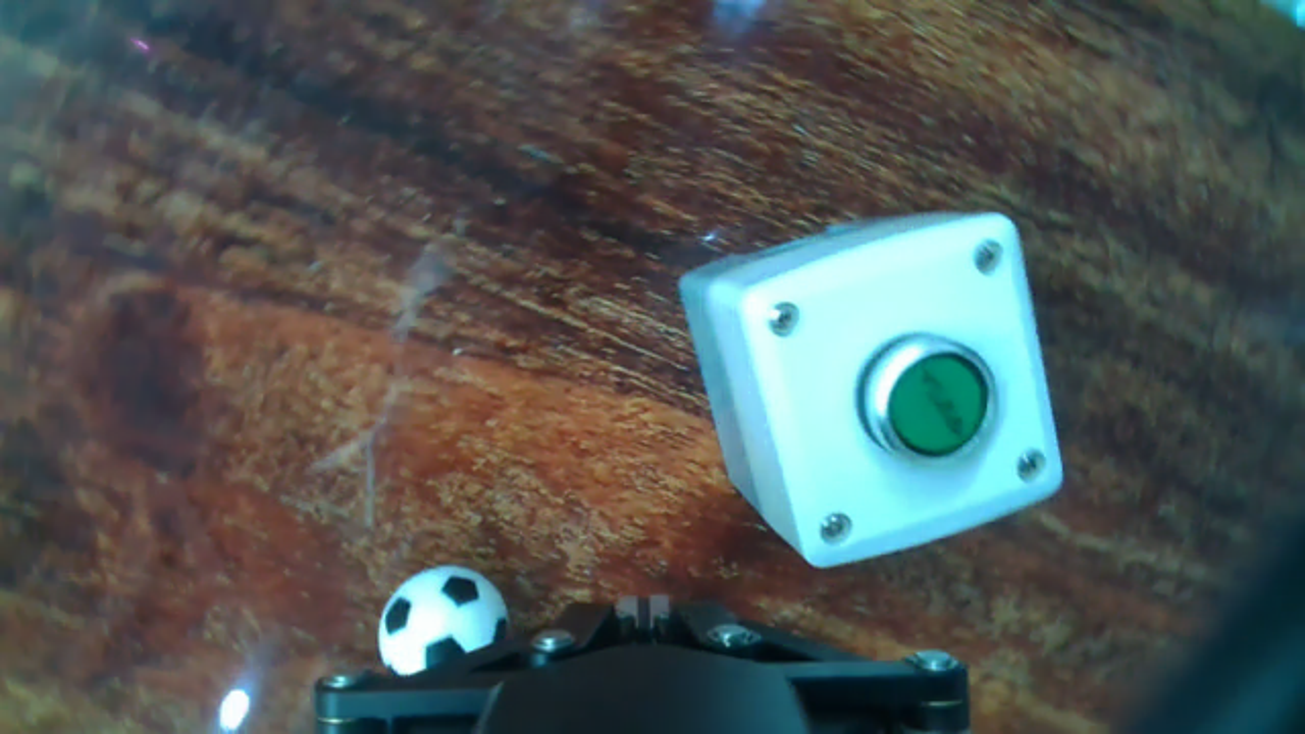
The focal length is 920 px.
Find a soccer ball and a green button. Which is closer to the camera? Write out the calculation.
Soccer ball: pixel (445, 610), depth ≈ 25.1 cm
Green button: pixel (941, 390), depth ≈ 20.8 cm
Comparison: 20.8 < 25.1
Answer: green button
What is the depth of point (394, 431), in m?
0.27
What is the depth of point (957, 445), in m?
0.21
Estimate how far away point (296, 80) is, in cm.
25.3
